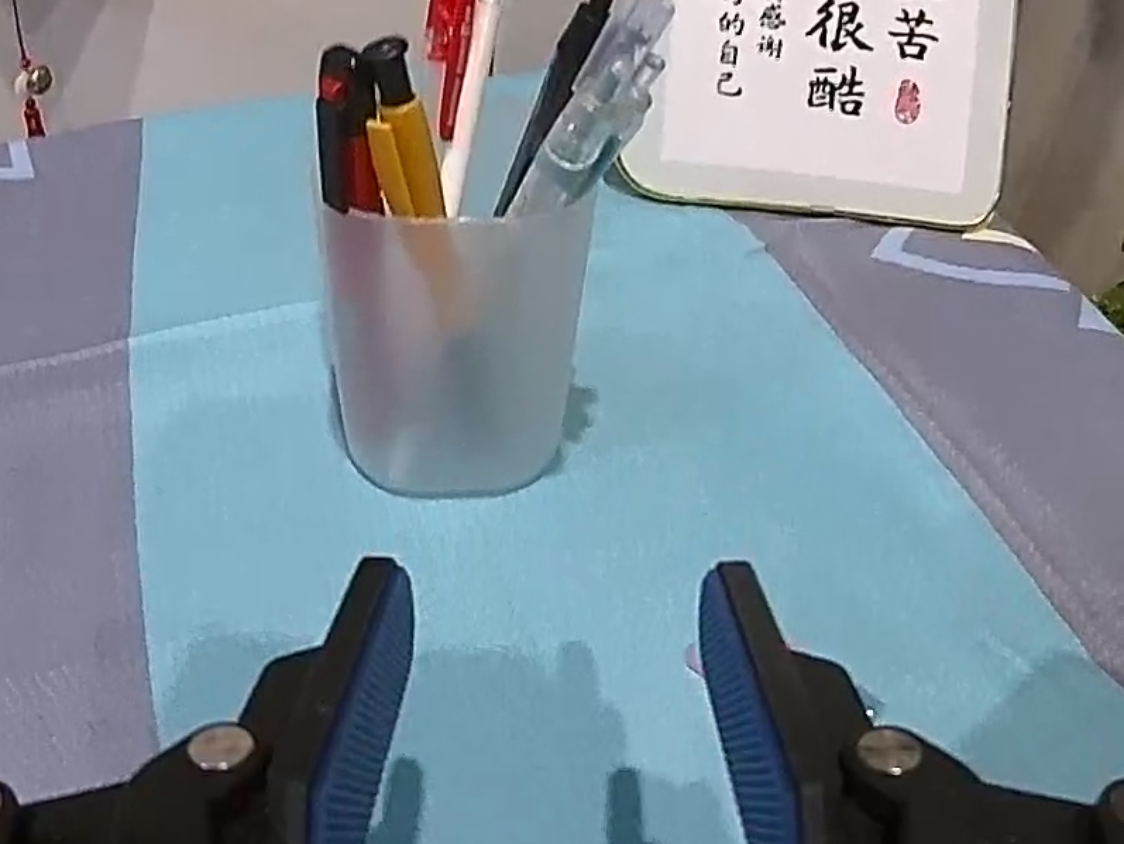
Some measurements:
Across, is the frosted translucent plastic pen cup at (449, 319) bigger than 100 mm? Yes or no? No
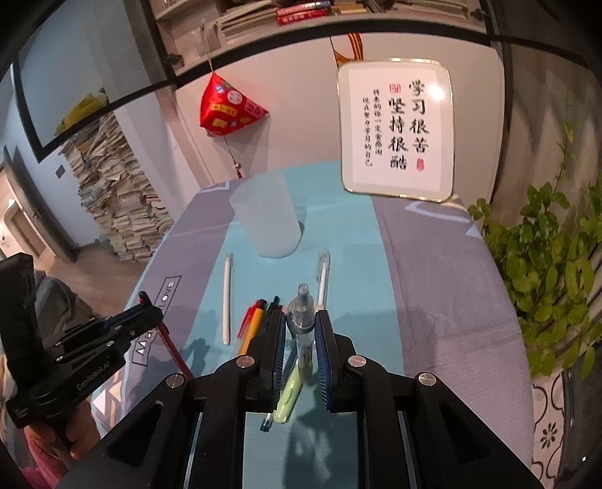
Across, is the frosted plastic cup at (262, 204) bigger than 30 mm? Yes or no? Yes
